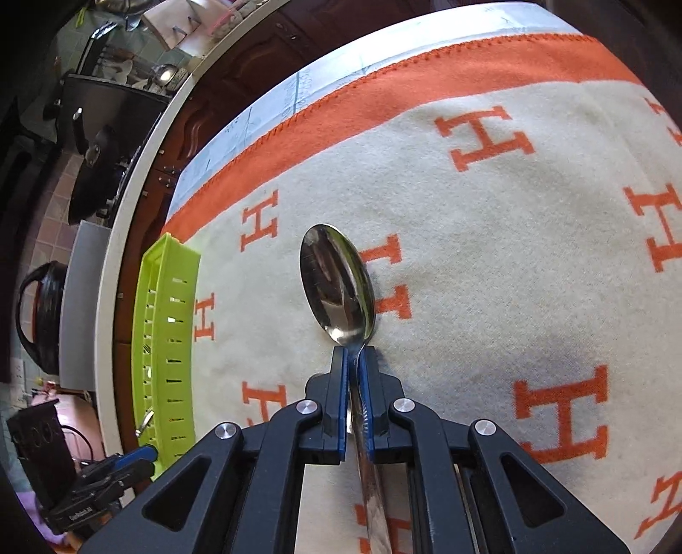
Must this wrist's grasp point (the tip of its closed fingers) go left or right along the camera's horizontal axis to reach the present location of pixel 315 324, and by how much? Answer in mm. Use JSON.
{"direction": "left", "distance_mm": 23}

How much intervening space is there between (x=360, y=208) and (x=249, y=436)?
0.13 metres

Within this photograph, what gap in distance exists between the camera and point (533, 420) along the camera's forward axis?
0.08 metres

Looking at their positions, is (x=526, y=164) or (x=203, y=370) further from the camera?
(x=203, y=370)

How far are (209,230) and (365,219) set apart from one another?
0.20m

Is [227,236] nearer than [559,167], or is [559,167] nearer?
[559,167]

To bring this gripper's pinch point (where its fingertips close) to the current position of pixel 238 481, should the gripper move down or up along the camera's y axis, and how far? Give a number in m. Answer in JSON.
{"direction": "down", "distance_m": 0.018}

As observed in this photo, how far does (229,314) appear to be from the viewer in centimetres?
20.0

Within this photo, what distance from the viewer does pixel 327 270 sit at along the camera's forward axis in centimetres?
13.1

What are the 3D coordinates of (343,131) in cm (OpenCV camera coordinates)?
(-0.7, -12.2, 17.1)

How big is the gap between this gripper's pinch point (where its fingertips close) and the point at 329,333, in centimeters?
2.1

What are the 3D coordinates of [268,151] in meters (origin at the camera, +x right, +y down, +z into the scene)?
(-0.083, -0.138, 0.221)

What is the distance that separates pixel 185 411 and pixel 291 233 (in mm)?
215

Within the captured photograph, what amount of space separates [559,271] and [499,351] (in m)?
0.04

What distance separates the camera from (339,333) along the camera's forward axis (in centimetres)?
13.1

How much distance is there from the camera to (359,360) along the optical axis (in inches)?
4.69

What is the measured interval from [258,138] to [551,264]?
0.990ft

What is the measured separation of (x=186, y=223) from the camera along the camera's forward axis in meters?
0.30

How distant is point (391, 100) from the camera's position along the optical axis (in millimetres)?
153

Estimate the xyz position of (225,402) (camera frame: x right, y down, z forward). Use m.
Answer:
(-0.108, 0.092, 0.188)

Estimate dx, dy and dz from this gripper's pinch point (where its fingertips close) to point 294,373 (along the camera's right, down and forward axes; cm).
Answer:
(-3.7, 1.3, 2.4)

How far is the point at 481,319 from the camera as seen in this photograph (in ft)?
0.34

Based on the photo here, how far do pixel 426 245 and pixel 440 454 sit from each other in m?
0.10

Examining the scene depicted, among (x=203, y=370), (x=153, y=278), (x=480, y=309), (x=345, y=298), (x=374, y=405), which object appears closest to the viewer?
(x=374, y=405)

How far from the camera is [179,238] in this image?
307 mm

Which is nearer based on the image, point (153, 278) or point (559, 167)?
point (559, 167)

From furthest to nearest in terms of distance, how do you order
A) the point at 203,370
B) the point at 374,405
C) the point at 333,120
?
the point at 203,370
the point at 333,120
the point at 374,405
